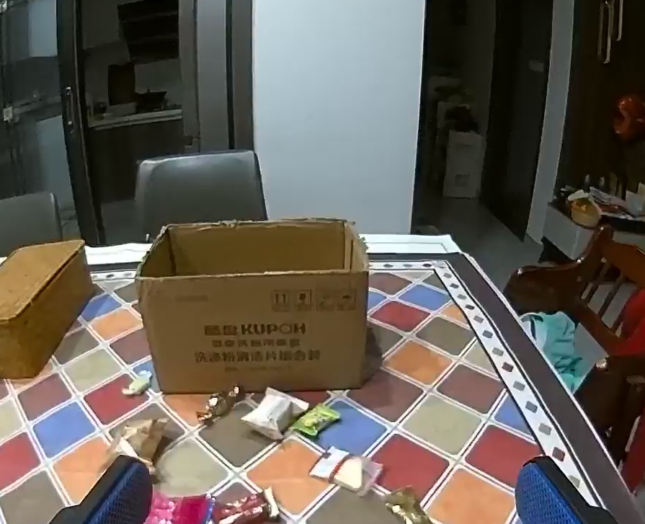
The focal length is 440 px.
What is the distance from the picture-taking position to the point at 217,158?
1.273 meters

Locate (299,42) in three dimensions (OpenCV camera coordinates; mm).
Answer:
(-83, -772, 1418)

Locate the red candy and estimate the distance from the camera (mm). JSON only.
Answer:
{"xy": [245, 513], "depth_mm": 317}

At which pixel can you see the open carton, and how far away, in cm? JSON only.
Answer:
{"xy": [256, 329], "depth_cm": 43.8}

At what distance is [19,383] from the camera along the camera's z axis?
0.479 metres

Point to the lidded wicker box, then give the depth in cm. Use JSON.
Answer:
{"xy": [14, 314], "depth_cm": 46.1}

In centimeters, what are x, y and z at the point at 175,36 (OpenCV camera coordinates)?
(-125.3, -198.4, 334.7)

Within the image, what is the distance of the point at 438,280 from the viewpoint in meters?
0.738

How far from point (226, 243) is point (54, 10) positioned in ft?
5.543

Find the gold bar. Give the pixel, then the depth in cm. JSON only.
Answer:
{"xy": [416, 513], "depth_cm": 32.1}

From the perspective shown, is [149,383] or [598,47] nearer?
[149,383]

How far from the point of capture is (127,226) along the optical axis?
10.339ft

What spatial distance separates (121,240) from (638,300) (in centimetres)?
303.5

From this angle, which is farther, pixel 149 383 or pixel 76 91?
pixel 76 91

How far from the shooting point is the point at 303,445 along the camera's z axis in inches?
16.13

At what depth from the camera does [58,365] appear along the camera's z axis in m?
0.515

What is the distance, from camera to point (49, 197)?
0.975 meters

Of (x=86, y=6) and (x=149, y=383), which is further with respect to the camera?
(x=86, y=6)

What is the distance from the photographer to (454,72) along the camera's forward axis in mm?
3819

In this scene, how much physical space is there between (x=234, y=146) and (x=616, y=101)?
2.245 metres

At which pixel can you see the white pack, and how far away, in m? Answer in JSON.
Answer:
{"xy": [274, 414], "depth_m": 0.415}

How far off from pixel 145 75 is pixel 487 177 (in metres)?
3.106

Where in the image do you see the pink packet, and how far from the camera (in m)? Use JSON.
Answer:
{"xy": [174, 517], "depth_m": 0.302}
